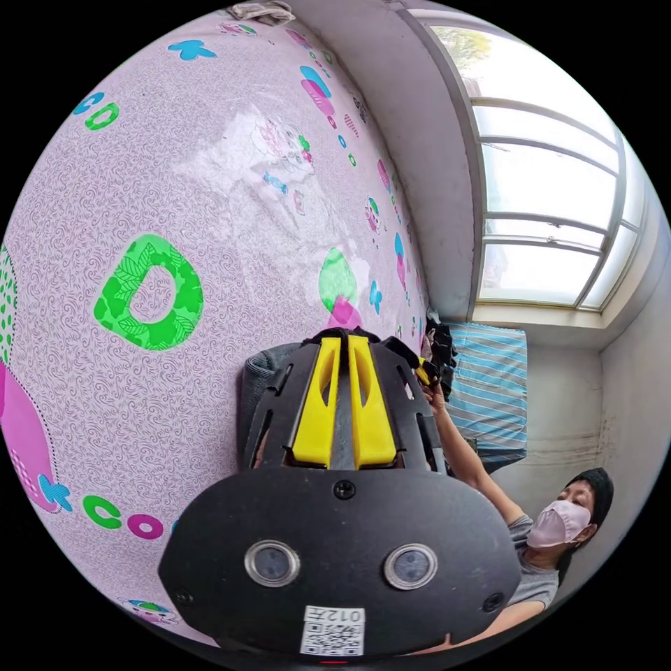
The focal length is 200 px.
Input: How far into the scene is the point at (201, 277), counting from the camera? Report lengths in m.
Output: 0.170 meters
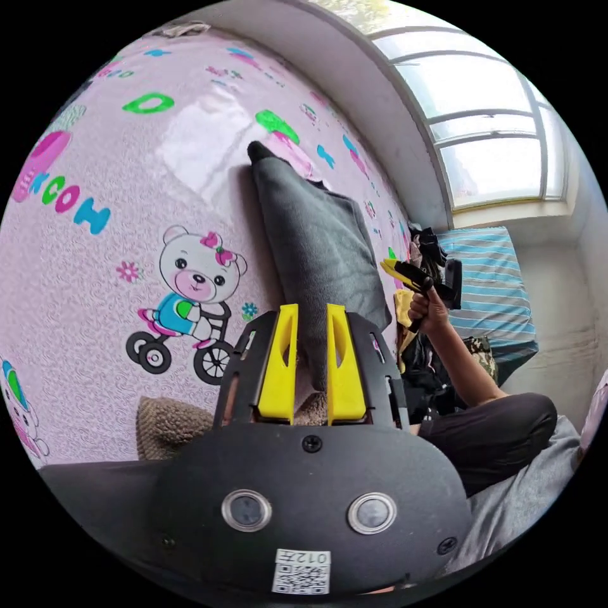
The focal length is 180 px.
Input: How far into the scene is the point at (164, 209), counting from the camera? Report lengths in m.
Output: 0.165 meters
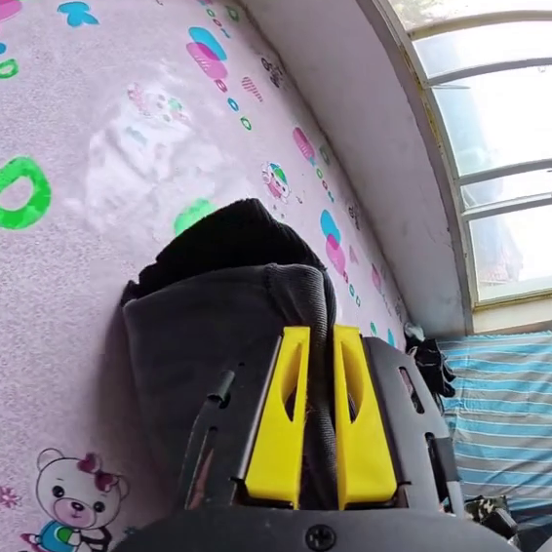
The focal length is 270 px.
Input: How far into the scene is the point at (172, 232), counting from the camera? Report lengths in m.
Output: 0.465 meters
